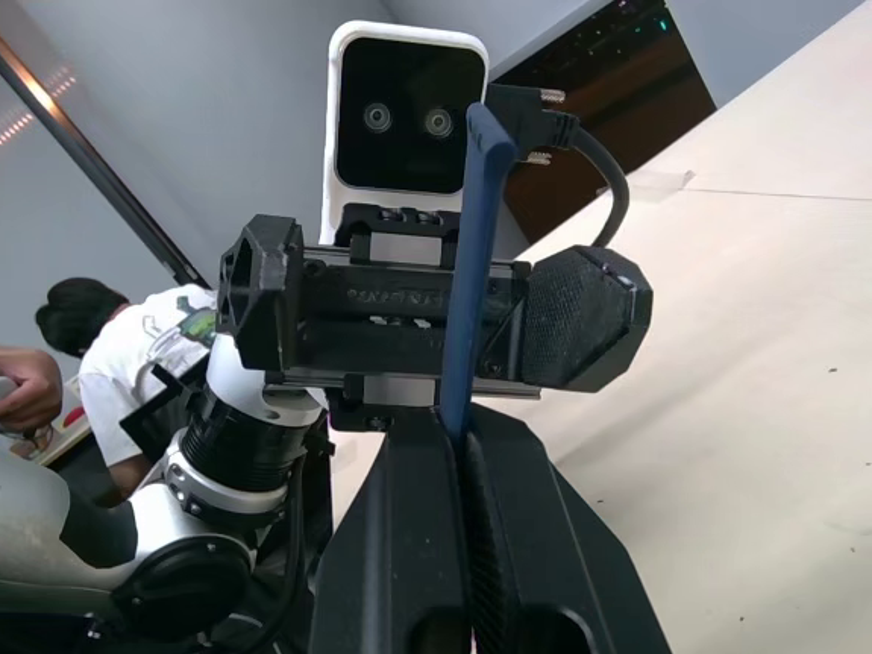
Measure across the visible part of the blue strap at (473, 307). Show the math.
True span ≈ 4.3 cm
Edges: (460, 439), (493, 116)
Apparent span = √((493 − 460)² + (439 − 116)²) = 325 px
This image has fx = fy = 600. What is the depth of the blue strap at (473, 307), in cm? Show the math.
Distance = focal length × true span ÷ apparent span = 600 × 4.3 ÷ 325 = 7.9 cm
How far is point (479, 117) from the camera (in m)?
0.08
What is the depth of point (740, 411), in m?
0.28
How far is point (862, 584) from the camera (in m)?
0.19
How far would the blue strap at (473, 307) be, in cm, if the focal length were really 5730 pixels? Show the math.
Distance = focal length × true span ÷ apparent span = 5730 × 4.3 ÷ 325 = 75.8 cm
